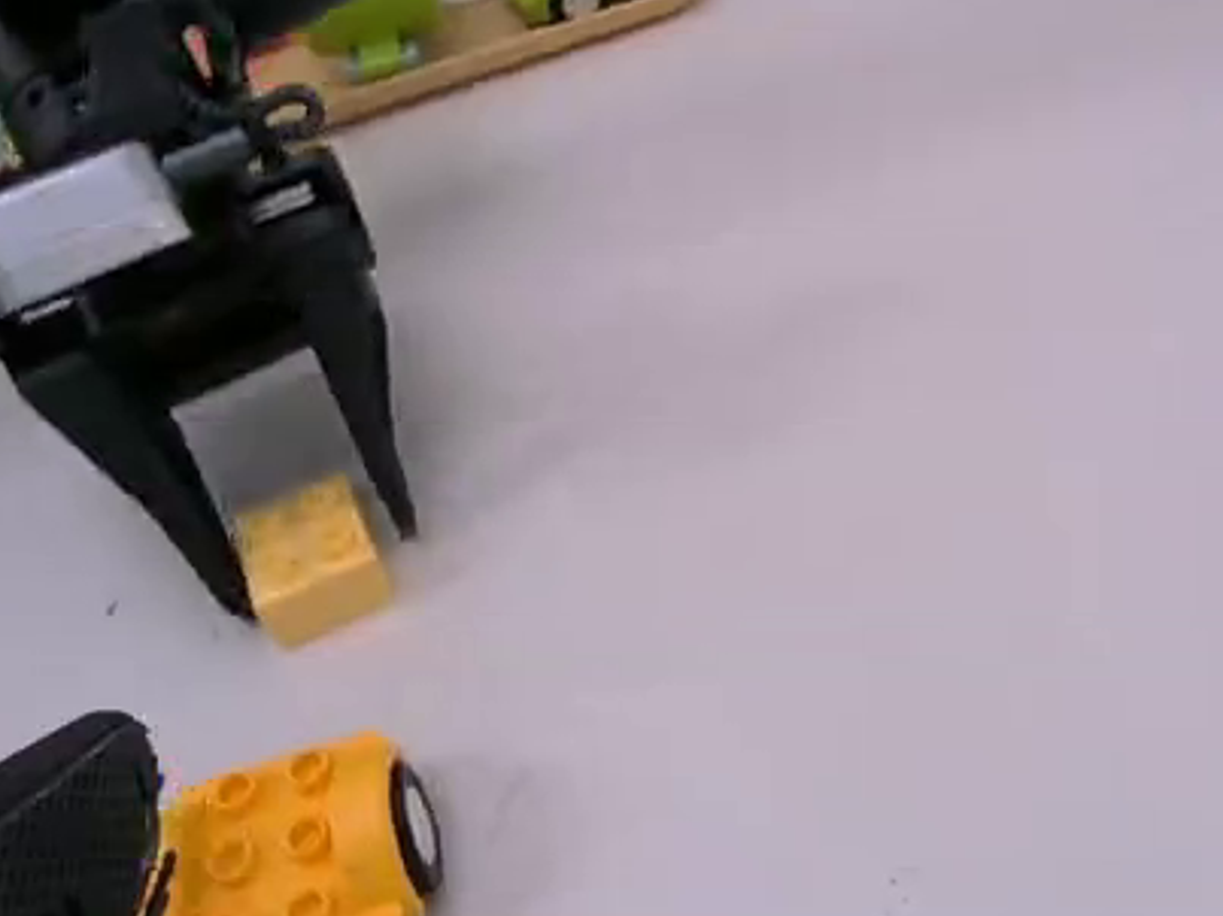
**Question:** Does the pale yellow block near (314, 568) fit in 0.02 metres of space side to side?
**Answer:** nope

